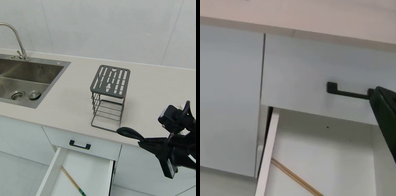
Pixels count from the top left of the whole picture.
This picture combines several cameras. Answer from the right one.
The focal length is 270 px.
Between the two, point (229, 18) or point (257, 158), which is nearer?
point (229, 18)

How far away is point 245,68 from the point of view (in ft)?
1.706

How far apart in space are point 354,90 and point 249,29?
23.6 cm

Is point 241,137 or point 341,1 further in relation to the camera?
point 241,137

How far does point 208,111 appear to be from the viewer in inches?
25.05

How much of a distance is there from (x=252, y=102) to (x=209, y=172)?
0.490 metres

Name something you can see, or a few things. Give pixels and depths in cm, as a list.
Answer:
- chopstick [309,188]: 66.0 cm

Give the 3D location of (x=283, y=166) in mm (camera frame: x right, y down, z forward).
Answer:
(-39, 177, 682)

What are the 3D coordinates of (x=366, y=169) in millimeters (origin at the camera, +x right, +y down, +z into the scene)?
(173, 186, 724)

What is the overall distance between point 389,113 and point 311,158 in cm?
61.0

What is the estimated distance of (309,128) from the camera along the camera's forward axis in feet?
2.518

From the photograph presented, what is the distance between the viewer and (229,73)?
534mm

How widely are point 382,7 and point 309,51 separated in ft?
0.474

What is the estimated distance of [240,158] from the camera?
79.8 cm

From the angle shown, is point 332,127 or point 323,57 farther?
point 332,127

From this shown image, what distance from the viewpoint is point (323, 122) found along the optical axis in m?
0.787

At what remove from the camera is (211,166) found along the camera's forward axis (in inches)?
34.12

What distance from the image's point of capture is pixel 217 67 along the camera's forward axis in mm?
525
